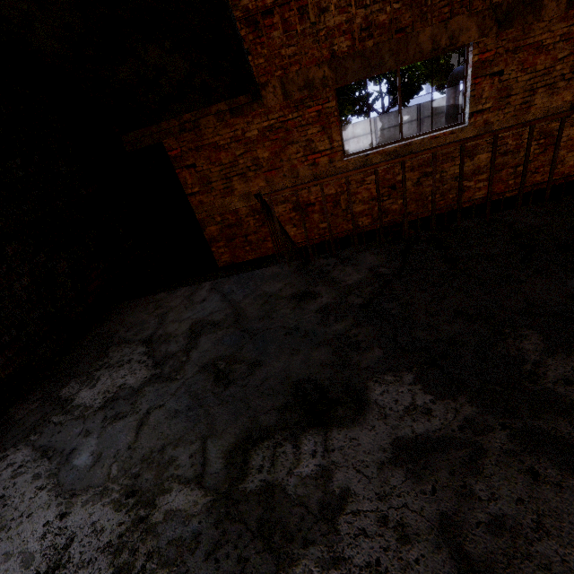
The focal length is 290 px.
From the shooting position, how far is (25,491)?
1702 millimetres

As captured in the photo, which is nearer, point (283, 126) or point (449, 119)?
point (283, 126)

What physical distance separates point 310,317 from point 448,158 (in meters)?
6.09

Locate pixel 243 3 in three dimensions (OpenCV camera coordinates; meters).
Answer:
(-0.76, -4.93, 4.99)

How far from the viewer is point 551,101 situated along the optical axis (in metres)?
5.77

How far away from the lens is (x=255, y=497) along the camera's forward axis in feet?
4.44

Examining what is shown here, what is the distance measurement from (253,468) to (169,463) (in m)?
0.51

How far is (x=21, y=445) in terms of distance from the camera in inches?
79.4

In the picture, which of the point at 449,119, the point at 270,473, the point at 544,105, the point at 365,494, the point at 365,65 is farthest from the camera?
the point at 449,119

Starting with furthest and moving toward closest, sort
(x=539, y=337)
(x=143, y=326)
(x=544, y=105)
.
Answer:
(x=544, y=105) → (x=143, y=326) → (x=539, y=337)

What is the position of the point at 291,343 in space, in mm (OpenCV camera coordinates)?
(30, 420, 2150)

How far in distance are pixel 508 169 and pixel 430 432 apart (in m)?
7.45

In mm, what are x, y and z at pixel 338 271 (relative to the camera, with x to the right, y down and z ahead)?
(504, -153, 2805)

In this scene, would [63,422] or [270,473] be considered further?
[63,422]

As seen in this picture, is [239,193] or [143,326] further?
[239,193]

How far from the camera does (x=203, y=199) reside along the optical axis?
22.4ft

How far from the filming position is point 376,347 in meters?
1.90

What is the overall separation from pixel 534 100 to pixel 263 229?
619 cm

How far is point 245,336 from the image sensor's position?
2354mm

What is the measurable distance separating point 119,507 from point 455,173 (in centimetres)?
781

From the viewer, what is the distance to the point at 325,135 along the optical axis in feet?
20.0

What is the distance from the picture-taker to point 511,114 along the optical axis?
19.3ft

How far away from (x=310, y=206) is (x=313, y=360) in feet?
18.2
